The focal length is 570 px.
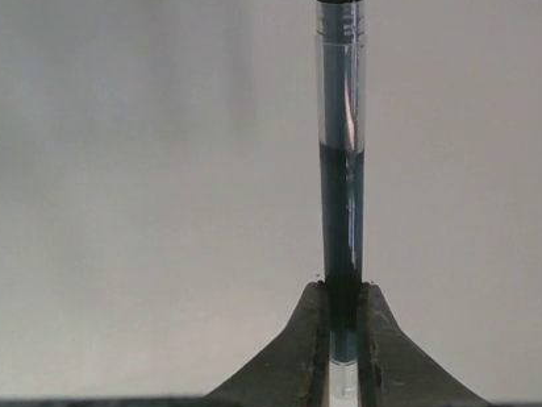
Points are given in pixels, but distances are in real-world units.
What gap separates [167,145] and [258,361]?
10.9 cm

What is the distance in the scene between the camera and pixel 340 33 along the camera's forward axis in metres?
0.104

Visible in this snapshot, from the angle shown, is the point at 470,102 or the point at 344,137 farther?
the point at 470,102

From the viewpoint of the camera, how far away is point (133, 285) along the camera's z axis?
7.65 inches

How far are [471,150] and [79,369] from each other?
0.185 metres

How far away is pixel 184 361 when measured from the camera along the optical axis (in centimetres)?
21.0

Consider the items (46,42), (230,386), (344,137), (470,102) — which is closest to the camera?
(230,386)

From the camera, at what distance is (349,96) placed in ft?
0.361

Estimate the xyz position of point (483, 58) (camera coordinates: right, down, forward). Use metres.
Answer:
(0.096, -0.065, 0.246)

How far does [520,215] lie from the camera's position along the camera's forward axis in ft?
0.928

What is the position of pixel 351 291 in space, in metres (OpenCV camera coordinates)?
(0.019, 0.021, 0.133)

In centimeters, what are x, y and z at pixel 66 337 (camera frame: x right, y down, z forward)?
(-6.4, 4.3, 18.8)

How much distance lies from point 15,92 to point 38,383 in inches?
3.52

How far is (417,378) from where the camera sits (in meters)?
0.081

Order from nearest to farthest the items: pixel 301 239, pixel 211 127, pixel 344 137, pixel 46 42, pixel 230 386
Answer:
1. pixel 230 386
2. pixel 344 137
3. pixel 46 42
4. pixel 211 127
5. pixel 301 239

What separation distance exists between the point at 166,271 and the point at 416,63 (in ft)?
0.421

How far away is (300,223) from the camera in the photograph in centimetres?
21.9

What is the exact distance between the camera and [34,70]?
0.551ft

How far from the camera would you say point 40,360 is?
0.186 metres

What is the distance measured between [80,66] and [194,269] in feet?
0.244

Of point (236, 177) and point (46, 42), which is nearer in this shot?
point (46, 42)

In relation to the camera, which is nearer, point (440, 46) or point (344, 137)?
point (344, 137)

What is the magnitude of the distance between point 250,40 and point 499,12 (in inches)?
4.86
